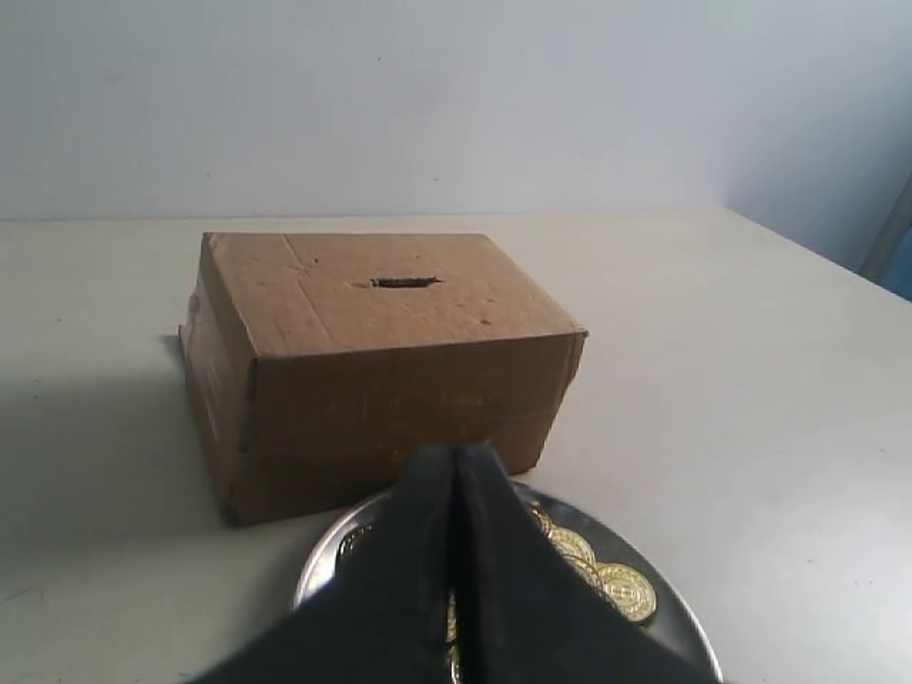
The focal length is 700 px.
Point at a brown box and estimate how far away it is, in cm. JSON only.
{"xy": [339, 352], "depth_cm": 32.9}
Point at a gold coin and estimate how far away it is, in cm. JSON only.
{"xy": [629, 590], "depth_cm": 37.0}
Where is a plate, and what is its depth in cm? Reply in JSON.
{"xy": [676, 627], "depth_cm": 35.6}
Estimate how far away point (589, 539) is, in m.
0.394
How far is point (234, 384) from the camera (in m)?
0.335
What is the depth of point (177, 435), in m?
0.410
